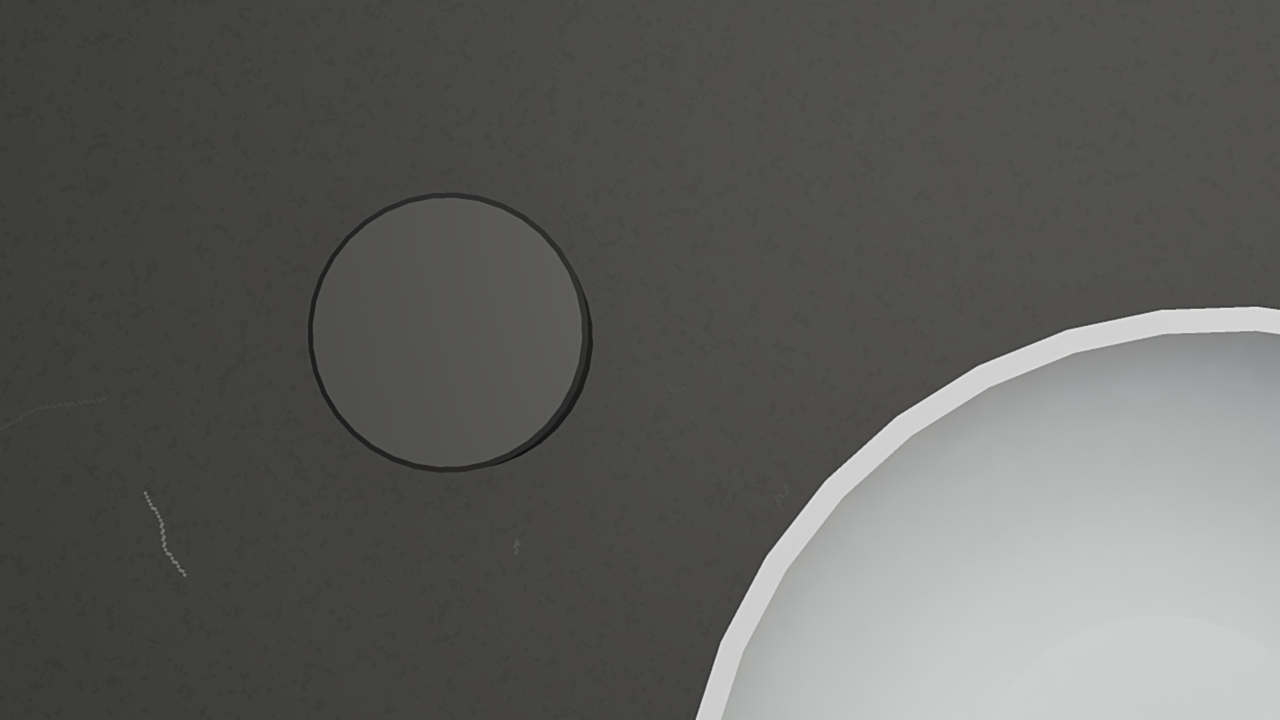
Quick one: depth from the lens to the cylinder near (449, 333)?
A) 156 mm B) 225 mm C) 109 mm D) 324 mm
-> D
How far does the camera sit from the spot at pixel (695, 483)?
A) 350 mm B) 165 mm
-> A
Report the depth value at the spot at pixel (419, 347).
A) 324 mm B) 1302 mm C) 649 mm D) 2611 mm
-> A
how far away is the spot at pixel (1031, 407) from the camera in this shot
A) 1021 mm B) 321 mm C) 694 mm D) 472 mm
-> B
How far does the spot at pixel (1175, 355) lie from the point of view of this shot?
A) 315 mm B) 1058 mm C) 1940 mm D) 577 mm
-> A
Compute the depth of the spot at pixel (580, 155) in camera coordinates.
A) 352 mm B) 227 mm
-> A
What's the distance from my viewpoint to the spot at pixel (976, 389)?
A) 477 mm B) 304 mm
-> B
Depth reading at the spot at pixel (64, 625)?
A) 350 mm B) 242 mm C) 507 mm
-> A
